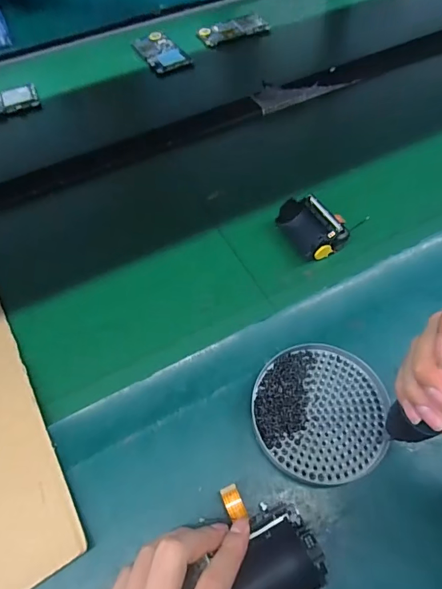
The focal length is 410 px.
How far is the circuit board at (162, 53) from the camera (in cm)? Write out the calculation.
Opposite edges: (132, 44), (192, 65)
Real size ≈ 10.8 cm
Apparent size = √((192 - 132)² + (65 - 44)²) = 64 px
Depth = focal length × real size / apparent size = 410 × 10.8 / 64 = 69.2 cm
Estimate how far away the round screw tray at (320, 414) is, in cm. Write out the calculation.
Opposite edges: (320, 343), (320, 486)
Real size ≈ 12.3 cm
Apparent size = 486 - 343 = 143 px
Depth = focal length × real size / apparent size = 410 × 12.3 / 143 = 35.3 cm
